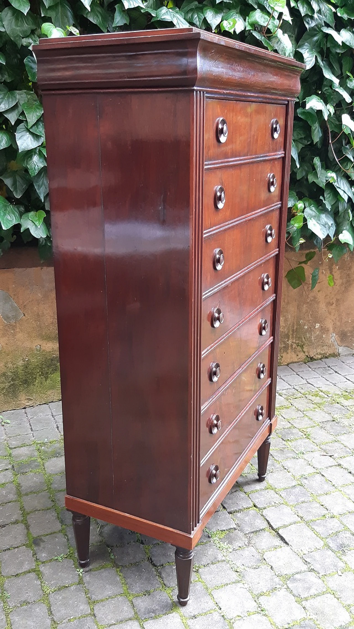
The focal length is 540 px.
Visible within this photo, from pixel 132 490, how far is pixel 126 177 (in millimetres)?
1194

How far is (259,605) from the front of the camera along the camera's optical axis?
2.14 m

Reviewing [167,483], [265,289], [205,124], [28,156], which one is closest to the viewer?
[205,124]

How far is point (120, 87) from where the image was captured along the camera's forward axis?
1.67m

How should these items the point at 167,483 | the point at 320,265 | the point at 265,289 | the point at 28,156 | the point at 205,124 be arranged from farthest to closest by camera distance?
the point at 320,265
the point at 28,156
the point at 265,289
the point at 167,483
the point at 205,124

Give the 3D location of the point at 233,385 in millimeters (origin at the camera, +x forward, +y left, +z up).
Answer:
(2320, -244, -310)

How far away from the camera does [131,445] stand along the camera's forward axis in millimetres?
2057

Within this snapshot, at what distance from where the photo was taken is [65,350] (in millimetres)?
2082

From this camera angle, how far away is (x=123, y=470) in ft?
6.89

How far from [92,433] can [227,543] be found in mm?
888

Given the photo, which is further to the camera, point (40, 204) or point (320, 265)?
point (320, 265)

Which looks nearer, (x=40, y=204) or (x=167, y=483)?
(x=167, y=483)

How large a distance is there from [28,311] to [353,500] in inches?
89.1

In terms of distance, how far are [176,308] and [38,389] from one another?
2.19m

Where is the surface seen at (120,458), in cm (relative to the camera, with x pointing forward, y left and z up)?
(209, 22, -56)

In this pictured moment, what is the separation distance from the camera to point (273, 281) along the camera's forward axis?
2.72 m

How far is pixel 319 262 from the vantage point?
431 cm

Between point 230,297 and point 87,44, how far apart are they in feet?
3.37

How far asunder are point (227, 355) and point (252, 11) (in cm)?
233

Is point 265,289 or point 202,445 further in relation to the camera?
point 265,289

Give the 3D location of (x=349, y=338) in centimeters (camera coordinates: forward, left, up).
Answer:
(466, -150, -21)

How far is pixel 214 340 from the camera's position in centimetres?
201

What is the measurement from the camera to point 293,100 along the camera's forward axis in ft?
8.13
